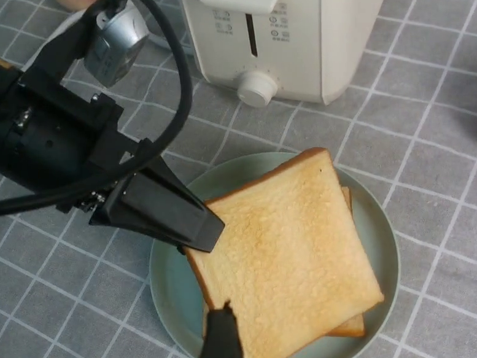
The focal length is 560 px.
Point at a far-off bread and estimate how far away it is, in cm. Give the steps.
Pixel: (285, 266)
Edge pixels: (245, 184), (321, 336)
Size in the image = √((321 - 245)² + (336 - 184)²) = 170 px
Actual size ≈ 11.4 cm
Depth = focal length × actual size / size in the image = 560 × 11.4 / 170 = 37.6 cm
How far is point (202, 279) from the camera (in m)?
0.375
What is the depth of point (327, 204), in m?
0.388
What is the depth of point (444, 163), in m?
0.429
